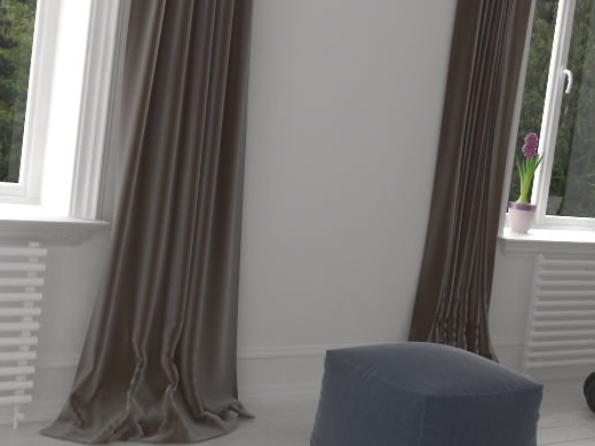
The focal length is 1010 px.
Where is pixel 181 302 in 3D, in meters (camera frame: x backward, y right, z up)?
(-3.44, -0.39, -0.27)

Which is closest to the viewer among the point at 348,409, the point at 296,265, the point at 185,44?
the point at 348,409

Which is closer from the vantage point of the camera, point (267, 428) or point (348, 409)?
point (348, 409)

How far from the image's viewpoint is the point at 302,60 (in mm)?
3779

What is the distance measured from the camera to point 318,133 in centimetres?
387

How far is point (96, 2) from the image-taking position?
333 cm

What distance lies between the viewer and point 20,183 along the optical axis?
11.9 ft

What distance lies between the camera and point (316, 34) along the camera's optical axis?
12.5 ft

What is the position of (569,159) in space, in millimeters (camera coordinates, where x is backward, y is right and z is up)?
(-5200, 1409, 329)

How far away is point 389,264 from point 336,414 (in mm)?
1138

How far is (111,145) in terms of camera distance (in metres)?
3.42

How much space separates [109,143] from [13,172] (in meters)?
0.43

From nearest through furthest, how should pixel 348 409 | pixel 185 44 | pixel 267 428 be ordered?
pixel 348 409 → pixel 185 44 → pixel 267 428

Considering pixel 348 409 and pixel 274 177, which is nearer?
pixel 348 409

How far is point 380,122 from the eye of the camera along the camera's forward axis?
13.2 feet

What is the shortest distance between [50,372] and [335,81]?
4.88 ft

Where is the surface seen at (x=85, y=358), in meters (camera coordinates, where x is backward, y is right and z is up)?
(-3.40, -0.70, -0.45)

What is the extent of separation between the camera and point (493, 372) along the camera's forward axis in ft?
10.4

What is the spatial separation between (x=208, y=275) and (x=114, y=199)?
0.44 metres

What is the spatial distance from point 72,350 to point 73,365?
0.05 metres

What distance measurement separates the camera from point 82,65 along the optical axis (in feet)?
11.0

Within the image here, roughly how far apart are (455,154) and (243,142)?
997 millimetres

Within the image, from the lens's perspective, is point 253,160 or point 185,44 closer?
point 185,44
